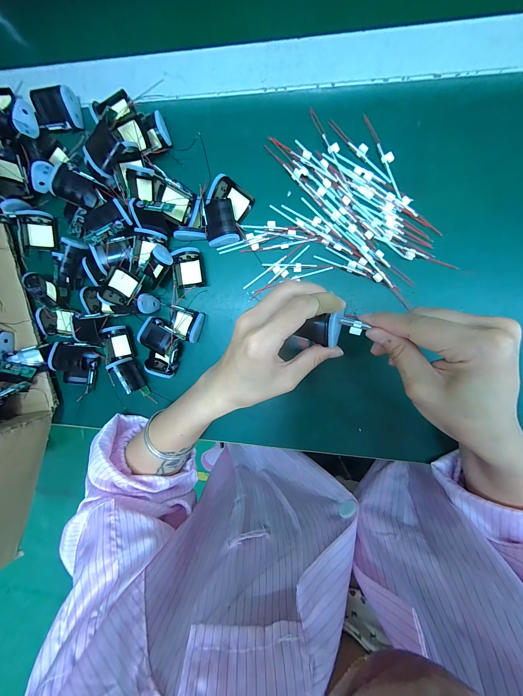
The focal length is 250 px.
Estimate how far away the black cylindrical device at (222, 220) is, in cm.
27.4
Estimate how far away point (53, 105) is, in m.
0.275
